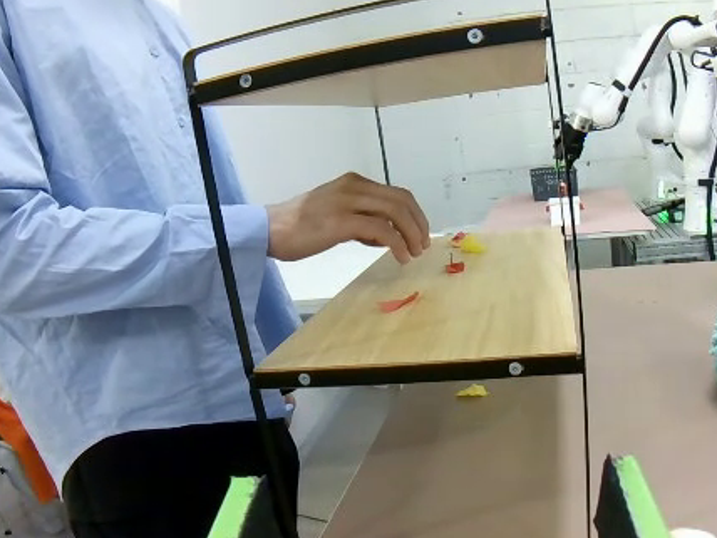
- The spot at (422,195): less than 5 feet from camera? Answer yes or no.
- No.
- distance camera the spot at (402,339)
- 1.3 feet.
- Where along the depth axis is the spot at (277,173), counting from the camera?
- 8.1 feet.
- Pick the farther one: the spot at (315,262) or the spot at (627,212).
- The spot at (627,212).
